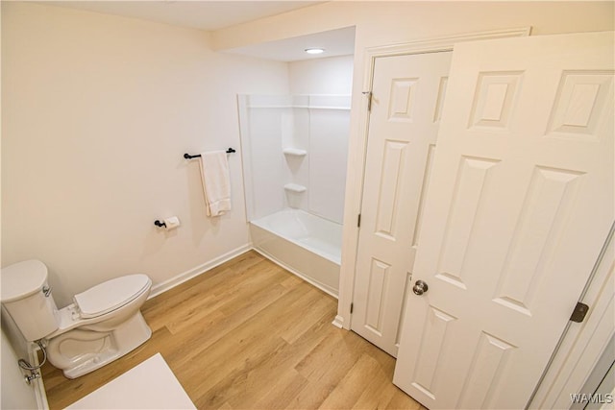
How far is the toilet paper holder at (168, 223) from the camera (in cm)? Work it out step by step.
Opposite edges: (154, 225), (179, 221)
Real size ≈ 23.5 cm
Apparent size = √((179 − 154)² + (225 − 221)²) = 25 px
Focal length ≈ 260 px
Distance = focal length × real size ÷ apparent size = 260 × 23.5 ÷ 25 = 244.4 cm
